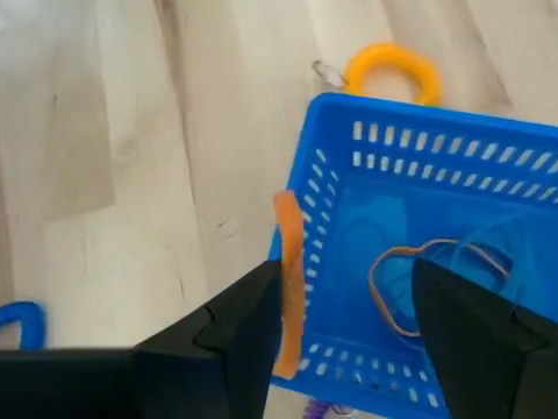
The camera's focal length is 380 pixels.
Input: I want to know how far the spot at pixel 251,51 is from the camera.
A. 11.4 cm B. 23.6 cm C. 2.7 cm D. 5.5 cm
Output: B.
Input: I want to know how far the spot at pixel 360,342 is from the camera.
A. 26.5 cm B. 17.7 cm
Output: B.
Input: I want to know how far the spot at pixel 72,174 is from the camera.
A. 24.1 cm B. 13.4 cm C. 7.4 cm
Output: A.
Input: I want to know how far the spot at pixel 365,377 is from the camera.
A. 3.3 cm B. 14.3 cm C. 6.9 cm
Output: B.
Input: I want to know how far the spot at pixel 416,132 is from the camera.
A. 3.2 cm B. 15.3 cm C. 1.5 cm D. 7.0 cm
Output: B.
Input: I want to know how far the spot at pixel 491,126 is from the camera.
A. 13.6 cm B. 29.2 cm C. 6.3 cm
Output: A.
